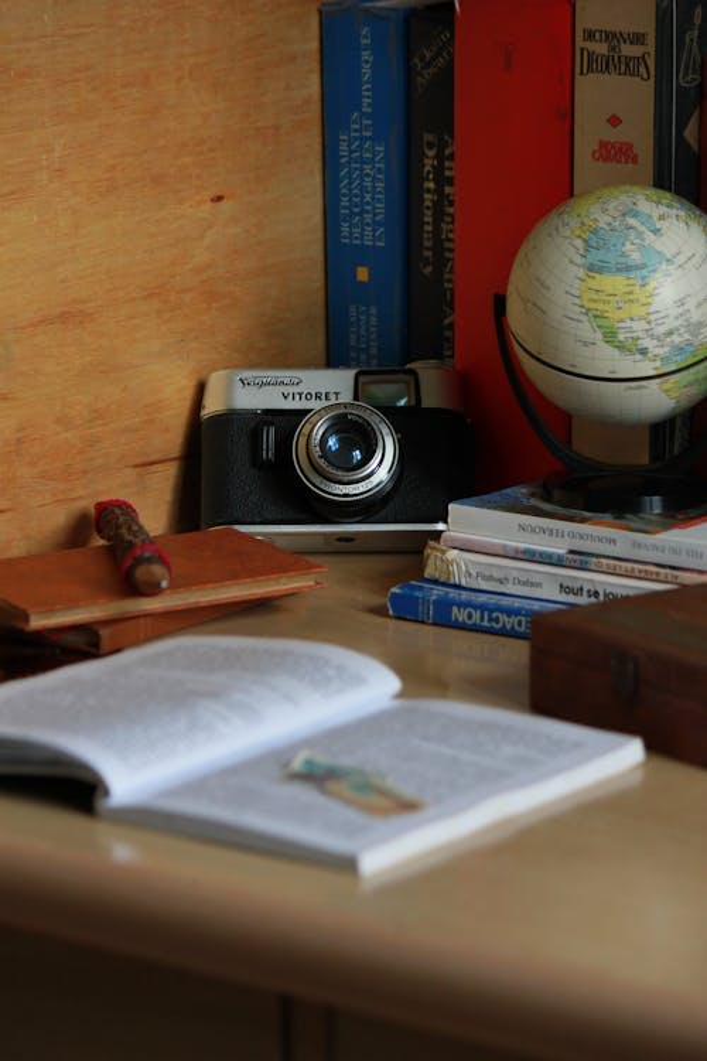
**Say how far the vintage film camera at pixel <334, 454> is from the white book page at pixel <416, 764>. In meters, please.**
0.328 m

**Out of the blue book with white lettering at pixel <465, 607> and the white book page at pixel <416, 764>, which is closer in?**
The white book page, it seems.

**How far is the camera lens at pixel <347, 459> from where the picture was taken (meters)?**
That's 1.113 m.

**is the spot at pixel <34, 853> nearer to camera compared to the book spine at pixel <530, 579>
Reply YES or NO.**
YES

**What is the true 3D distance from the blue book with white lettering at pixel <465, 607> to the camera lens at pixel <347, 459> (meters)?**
The distance is about 0.145 m.

